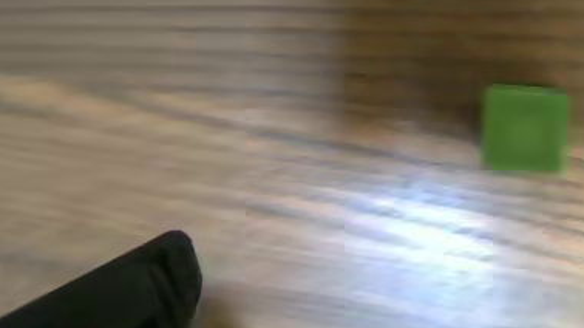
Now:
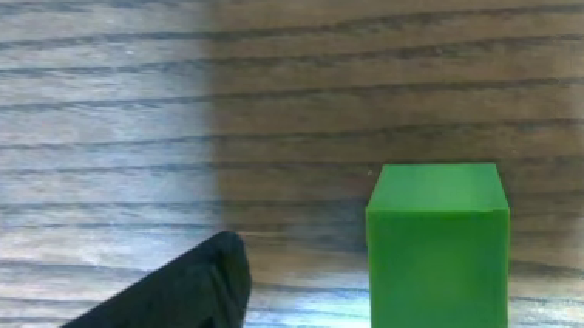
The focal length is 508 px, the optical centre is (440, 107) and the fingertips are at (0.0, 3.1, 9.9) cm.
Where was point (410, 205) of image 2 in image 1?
[511, 91]
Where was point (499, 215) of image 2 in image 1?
[561, 101]
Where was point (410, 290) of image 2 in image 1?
[507, 140]
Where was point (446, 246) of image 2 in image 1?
[530, 115]
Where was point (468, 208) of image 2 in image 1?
[545, 94]
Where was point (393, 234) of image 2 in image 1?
[501, 104]
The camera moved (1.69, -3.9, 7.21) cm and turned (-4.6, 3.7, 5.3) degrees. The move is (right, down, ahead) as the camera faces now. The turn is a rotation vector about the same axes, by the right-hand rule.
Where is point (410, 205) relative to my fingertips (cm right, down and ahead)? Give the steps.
Same point in image 1: (511, 91)
Lens distortion: small
Corrected for the turn = (511, 91) rotated by (4.6, -3.7, -5.3) degrees = (475, 45)
Parallax in y = 45 - 205 = -160 px
Pixels from centre = 45 - 107 = -62 px
Depth = (focal length * move down - pixels from centre * move ahead) / parallax = (508 * (-3.9) - (-62) * 7.21) / (-160) = (-1981.2 - (-447.02)) / (-160) = -1534.18 / (-160) = 9.6 cm
Right of the camera = (x - centre x) * depth / focal length = (410 - 440) * 9.6 / 508 = -0.6 cm
Down from the camera = (y - centre y) * depth / focal length = (205 - 107) * 9.6 / 508 = 1.9 cm
Offset = (right, down, depth) - fingertips = (-0.6, 1.9, 9.6) - (0.0, 3.1, 9.9) = (-0.6, -1.2, -0.3) cm
Between the fingers? maybe
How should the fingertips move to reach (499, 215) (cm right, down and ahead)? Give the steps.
Same point in image 1: (561, 101)
Lens distortion: small
Corrected for the turn = (561, 101) rotated by (4.6, -3.7, -5.3) degrees = (524, 51)
Parallax in y = 51 - 215 = -164 px
Pixels from centre = 51 - 107 = -56 px
Depth = (focal length * move down - pixels from centre * move ahead) / parallax = (508 * (-3.9) - (-56) * 7.21) / (-164) = (-1981.2 - (-403.76)) / (-164) = -1577.44 / (-164) = 9.6 cm
Right of the camera = (x - centre x) * depth / focal length = (499 - 440) * 9.6 / 508 = 1.1 cm
Down from the camera = (y - centre y) * depth / focal length = (215 - 107) * 9.6 / 508 = 2.0 cm
Offset = (right, down, depth) - fingertips = (1.1, 2.0, 9.6) - (0.0, 3.1, 9.9) = (1.1, -1.1, -0.3) cm
Between the fingers? maybe
